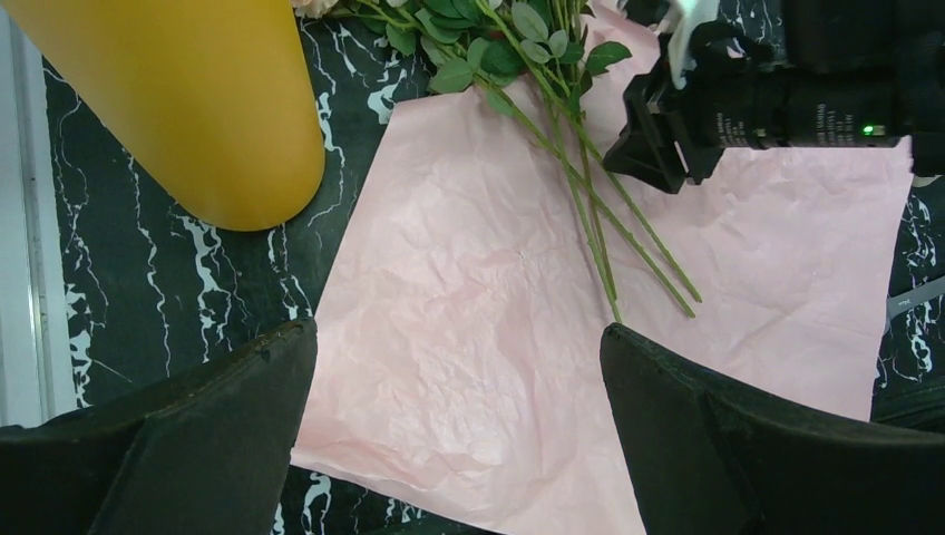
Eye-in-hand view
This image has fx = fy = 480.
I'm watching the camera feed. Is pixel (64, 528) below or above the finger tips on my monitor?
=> In the picture, pixel (64, 528) is below the finger tips.
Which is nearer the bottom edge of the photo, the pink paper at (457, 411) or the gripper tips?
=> The pink paper at (457, 411) is closer to the bottom edge than the gripper tips.
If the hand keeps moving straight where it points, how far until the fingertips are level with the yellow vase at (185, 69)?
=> Close to 3.5 inches.
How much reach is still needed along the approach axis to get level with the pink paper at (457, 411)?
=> Approx. 3.3 inches.
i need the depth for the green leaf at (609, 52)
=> It's 15.7 inches away.
